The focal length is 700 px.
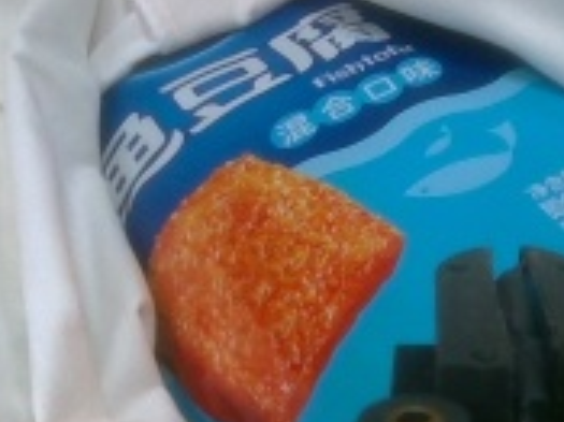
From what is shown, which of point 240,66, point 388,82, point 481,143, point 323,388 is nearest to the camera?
point 323,388

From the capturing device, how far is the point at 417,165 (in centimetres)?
19.4

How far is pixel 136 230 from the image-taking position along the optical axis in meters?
0.236

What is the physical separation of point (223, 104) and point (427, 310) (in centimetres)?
11.3

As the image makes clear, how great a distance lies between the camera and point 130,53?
274 mm

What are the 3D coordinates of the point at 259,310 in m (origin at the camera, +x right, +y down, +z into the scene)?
(-0.005, 0.026, 0.187)

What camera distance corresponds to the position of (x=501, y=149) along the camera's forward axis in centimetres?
19.2

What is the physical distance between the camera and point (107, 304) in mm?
203

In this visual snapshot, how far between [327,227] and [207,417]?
6.2 cm

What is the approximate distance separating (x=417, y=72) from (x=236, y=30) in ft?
0.270

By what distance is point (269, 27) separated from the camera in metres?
0.273

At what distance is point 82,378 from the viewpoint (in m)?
0.182

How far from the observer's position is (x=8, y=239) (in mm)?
208

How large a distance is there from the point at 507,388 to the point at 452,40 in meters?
0.190

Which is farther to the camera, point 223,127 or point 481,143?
point 223,127

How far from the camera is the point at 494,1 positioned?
216 mm

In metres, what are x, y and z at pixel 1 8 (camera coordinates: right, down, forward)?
(-0.089, -0.066, 0.261)

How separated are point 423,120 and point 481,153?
23 millimetres

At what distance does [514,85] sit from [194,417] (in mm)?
138

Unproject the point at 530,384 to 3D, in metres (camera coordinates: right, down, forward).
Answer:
(0.028, 0.020, 0.075)

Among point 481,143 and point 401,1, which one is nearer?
point 481,143

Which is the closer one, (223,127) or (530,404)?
(530,404)

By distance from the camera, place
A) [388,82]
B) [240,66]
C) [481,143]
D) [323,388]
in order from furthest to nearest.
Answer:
[240,66] → [388,82] → [481,143] → [323,388]
